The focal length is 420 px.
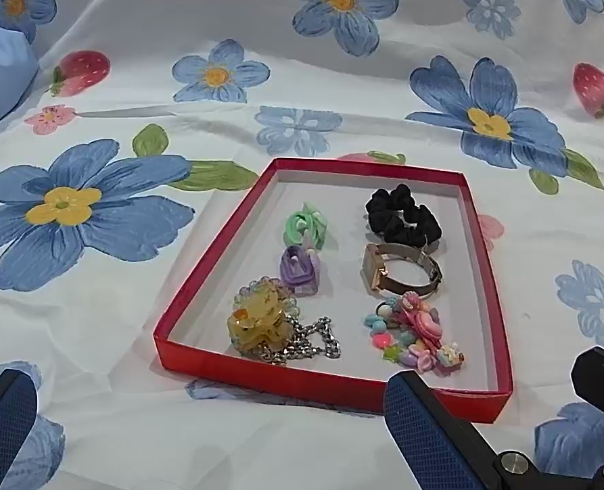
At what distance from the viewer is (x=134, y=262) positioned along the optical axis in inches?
12.55

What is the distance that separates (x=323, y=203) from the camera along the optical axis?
0.422m

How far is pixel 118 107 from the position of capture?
1.791 feet

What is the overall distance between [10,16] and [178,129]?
1.464ft

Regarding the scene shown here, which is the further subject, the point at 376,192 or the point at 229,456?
the point at 376,192

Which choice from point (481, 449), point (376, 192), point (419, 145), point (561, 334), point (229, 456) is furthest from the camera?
point (419, 145)

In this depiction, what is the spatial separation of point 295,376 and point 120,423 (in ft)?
0.306

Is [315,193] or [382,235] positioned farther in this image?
[315,193]

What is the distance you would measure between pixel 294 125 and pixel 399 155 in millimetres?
142

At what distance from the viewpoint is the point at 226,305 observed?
292mm

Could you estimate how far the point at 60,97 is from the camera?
22.27 inches

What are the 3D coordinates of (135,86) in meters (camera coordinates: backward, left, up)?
(-0.581, 0.250, 0.253)

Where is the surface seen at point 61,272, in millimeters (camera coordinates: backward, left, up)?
(-294, 191, -22)

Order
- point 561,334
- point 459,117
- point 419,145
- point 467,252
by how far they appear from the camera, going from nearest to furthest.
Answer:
point 561,334 → point 467,252 → point 419,145 → point 459,117

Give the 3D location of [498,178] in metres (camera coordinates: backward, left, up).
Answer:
(-0.468, -0.244, 0.080)

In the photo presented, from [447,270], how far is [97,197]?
34.9cm

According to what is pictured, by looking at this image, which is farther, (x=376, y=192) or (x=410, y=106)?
(x=410, y=106)

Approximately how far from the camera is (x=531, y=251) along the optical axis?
36.1 cm

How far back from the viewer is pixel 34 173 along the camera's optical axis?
430 mm

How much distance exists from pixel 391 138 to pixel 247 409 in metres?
0.424

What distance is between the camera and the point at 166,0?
547 millimetres

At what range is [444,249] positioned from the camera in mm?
355

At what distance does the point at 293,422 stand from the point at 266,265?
166 mm
